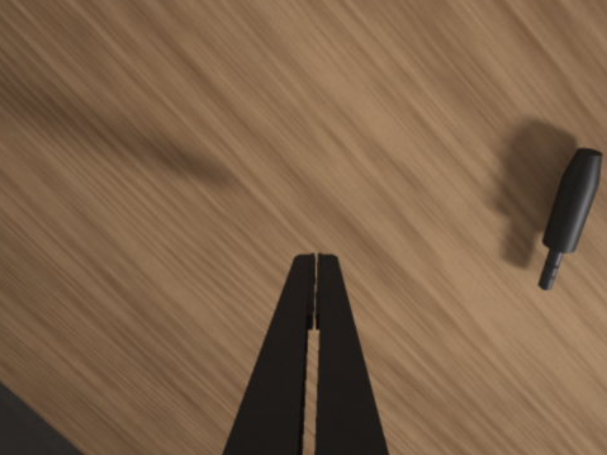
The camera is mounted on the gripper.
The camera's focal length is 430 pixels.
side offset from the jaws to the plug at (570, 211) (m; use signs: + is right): 0.062
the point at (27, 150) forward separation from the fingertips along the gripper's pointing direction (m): 0.057
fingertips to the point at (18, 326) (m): 0.199
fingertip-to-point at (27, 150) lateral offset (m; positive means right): -0.112
